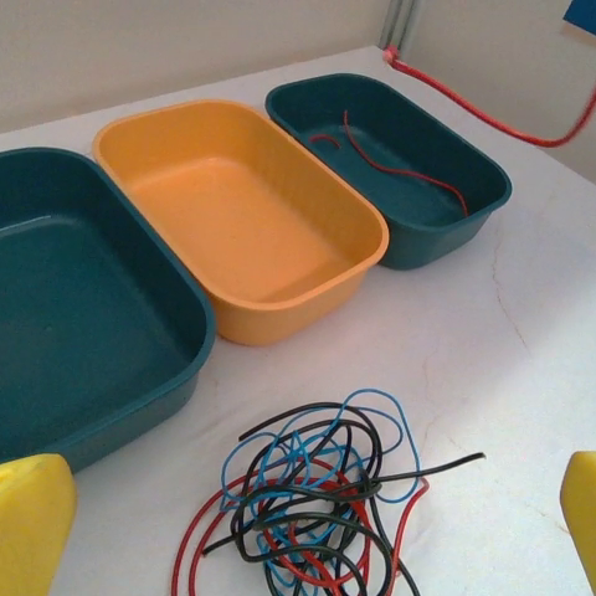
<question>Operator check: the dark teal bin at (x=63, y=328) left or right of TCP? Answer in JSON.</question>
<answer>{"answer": "left"}</answer>
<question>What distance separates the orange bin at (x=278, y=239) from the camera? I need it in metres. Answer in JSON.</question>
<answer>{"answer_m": 0.446}</answer>
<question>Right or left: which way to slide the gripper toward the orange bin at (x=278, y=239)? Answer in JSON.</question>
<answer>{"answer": "left"}</answer>
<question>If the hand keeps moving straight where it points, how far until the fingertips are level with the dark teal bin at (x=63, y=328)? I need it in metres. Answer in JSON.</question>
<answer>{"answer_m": 0.235}</answer>
